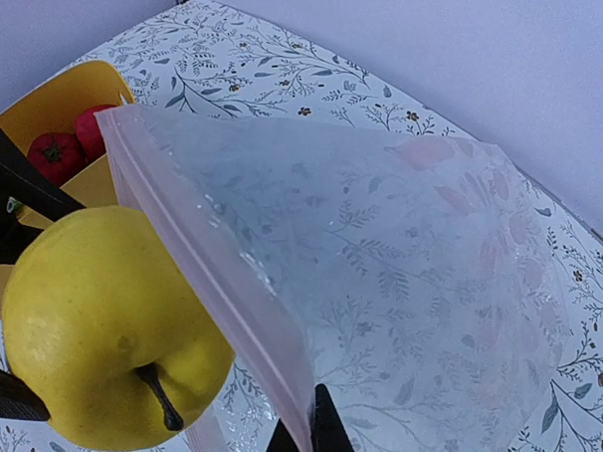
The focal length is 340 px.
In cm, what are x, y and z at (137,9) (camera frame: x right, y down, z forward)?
(-38.9, -51.1, 62.5)

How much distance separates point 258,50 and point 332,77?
0.476 ft

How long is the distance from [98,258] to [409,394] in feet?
0.904

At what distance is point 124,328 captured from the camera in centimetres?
6.6

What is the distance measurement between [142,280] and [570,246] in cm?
44.7

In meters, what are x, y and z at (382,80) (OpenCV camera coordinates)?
(0.126, -0.227, 0.485)

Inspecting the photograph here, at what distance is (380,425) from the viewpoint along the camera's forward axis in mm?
247

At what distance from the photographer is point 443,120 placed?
1.389ft

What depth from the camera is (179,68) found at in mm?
493

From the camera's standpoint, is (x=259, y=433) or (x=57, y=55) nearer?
(x=259, y=433)

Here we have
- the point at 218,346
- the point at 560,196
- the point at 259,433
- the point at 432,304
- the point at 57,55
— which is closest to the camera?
the point at 218,346

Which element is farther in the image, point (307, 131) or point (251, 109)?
point (251, 109)

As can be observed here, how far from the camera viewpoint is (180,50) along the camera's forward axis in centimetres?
52.4

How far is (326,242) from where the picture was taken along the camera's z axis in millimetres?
334

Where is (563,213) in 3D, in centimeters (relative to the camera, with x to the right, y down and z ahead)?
(34.0, -1.5, 34.9)

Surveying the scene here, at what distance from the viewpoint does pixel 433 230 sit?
0.343 metres

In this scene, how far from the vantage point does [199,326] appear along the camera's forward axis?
82 mm

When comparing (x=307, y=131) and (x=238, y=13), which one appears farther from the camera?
(x=238, y=13)

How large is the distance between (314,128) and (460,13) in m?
0.238

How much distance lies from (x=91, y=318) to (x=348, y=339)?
0.254 metres

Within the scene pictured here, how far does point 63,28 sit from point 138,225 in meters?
0.767

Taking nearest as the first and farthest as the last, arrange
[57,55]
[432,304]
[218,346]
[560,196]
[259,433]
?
[218,346]
[259,433]
[432,304]
[560,196]
[57,55]

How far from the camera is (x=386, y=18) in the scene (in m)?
0.405
